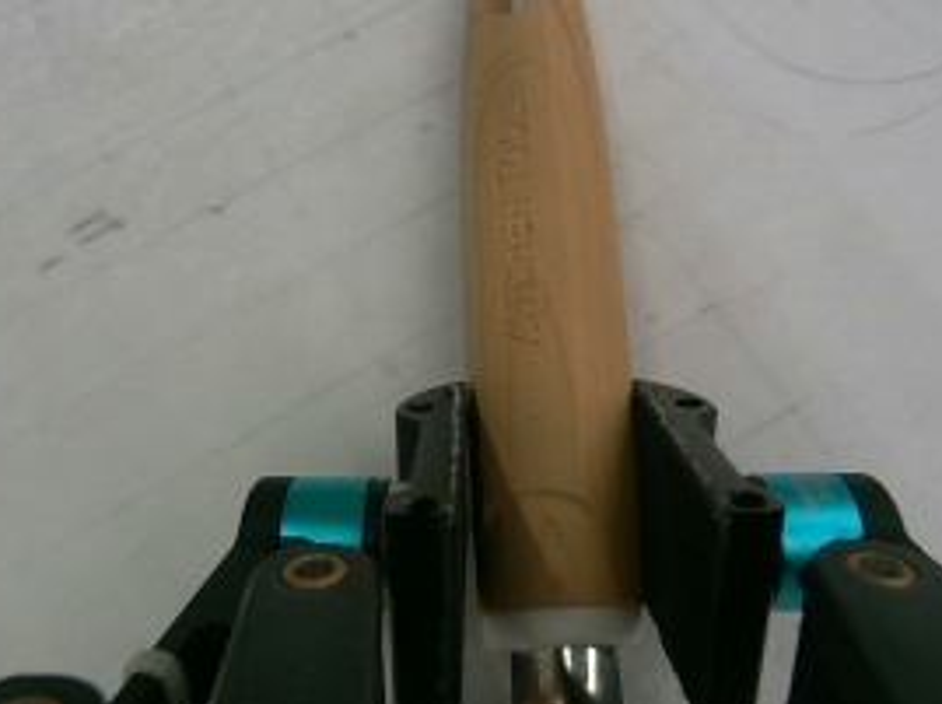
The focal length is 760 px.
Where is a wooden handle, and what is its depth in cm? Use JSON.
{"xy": [544, 285], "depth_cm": 9.4}
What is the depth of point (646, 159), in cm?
12.7
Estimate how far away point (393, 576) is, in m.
0.070
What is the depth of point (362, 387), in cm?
11.9
